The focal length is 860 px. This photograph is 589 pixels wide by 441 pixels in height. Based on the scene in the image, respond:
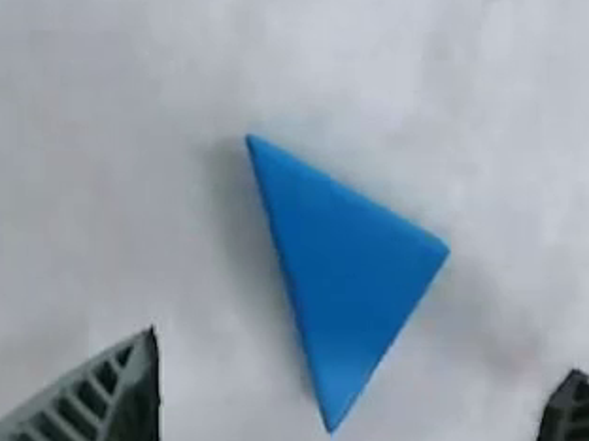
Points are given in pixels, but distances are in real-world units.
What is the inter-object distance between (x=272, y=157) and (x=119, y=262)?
1.12 inches

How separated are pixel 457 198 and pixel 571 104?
0.020 metres

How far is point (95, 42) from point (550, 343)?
8.1cm

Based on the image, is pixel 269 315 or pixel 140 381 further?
pixel 269 315

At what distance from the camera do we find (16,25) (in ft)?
0.385

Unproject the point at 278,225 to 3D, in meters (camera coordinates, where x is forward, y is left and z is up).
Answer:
(0.120, 0.002, -0.001)

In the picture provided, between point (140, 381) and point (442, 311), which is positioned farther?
point (442, 311)

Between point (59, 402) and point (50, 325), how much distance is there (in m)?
0.025

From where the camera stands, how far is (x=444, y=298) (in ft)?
0.432

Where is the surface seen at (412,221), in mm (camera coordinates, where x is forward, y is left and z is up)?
(129, -17, 0)

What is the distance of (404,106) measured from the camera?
0.410ft

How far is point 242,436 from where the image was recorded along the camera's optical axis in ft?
0.440

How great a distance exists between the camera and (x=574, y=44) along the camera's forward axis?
126 mm

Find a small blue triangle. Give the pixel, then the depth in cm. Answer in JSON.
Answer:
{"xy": [344, 266], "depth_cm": 12.2}

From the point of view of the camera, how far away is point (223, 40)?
12.1 cm

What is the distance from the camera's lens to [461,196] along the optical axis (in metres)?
0.129

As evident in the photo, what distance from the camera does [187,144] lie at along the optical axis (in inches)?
4.84
